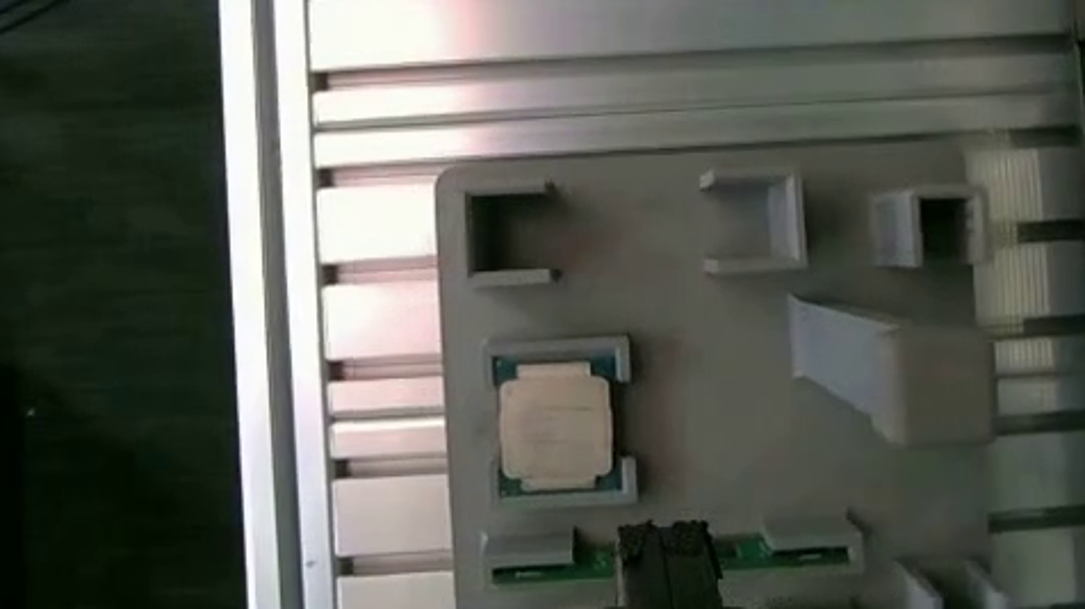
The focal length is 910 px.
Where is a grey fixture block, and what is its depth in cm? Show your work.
Location: (919, 379)
Opposite edges: (879, 433), (898, 323)
Size in the image = √((898 - 879)² + (433 - 323)²) = 112 px
Physical size ≈ 2.9 cm
Depth = focal length · physical size / size in the image = 910 · 2.9 / 112 = 23.6 cm
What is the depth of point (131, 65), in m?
1.212
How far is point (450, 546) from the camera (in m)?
0.369
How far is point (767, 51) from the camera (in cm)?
37.9
